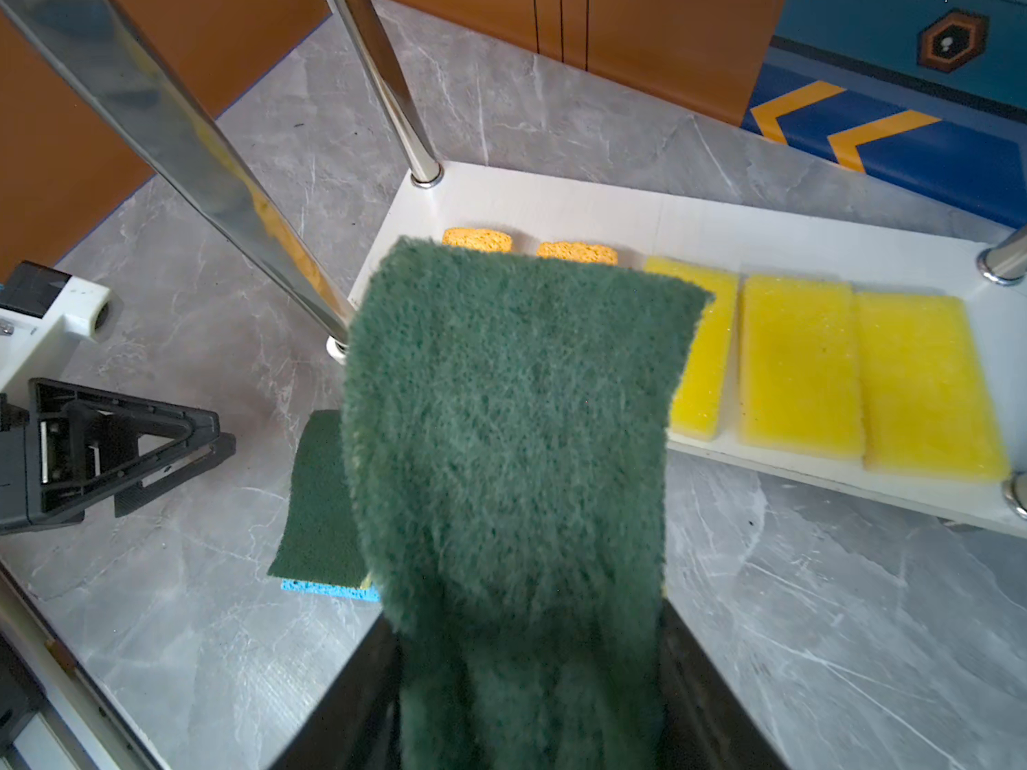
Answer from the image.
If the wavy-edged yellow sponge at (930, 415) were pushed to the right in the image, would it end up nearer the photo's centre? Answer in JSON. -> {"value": "no"}
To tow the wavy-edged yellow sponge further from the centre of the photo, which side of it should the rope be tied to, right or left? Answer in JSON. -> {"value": "right"}
